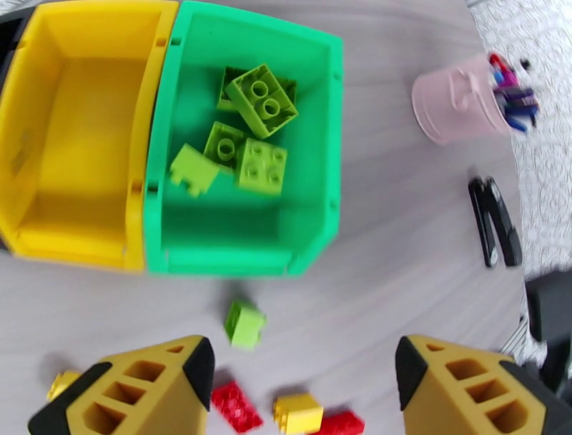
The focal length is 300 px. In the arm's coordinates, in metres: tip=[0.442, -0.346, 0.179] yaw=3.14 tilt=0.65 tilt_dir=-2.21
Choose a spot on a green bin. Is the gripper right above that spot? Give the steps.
Green bin: at (314, 144)
Going straight down, the gripper lands at: (214, 276)
Offset right in the picture ≈ 0.056 m
Offset up in the picture ≈ 0.098 m
Picture right, in the arm's axes = (cos(yaw), sin(yaw)) = (cos(3.14), sin(3.14)) = (-1.000, 0.002)
Picture up, in the arm's axes = (-sin(yaw), cos(yaw)) = (-0.002, -1.000)
Move = offset right × picture right + offset up × picture up = 0.056 × (-1.000, 0.002) + 0.098 × (-0.002, -1.000) = (-0.056, -0.098) m
Target = tip + move = (0.442, -0.346) + (-0.056, -0.098) = (0.386, -0.444) m
Length of the move = √((-0.056)² + (-0.098)²) = 0.113 m
Lined up (within 0.02 m)? 0.113 ≥ 0.02, so no
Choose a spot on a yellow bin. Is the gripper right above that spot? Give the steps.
Yellow bin: at (79, 137)
Going straight down, the gripper lands at: (214, 276)
Offset right in the picture ≈ -0.121 m
Offset up in the picture ≈ 0.111 m
Picture right, in the arm's axes = (cos(yaw), sin(yaw)) = (cos(3.14), sin(3.14)) = (-1.000, 0.002)
Picture up, in the arm's axes = (-sin(yaw), cos(yaw)) = (-0.002, -1.000)
Move = offset right × picture right + offset up × picture up = -0.121 × (-1.000, 0.002) + 0.111 × (-0.002, -1.000) = (0.121, -0.111) m
Target = tip + move = (0.442, -0.346) + (0.121, -0.111) = (0.563, -0.457) m
Length of the move = √(0.121² + (-0.111)²) = 0.164 m
Lined up (within 0.02 m)? 0.164 ≥ 0.02, so no
